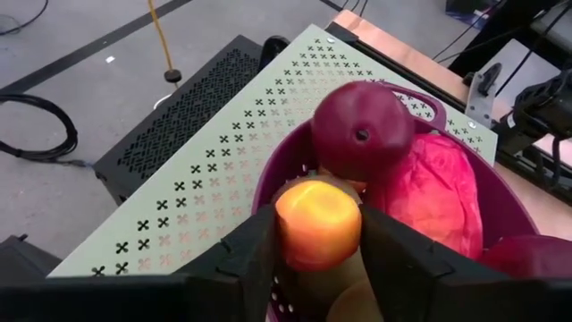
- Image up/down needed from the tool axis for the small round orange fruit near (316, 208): Up.
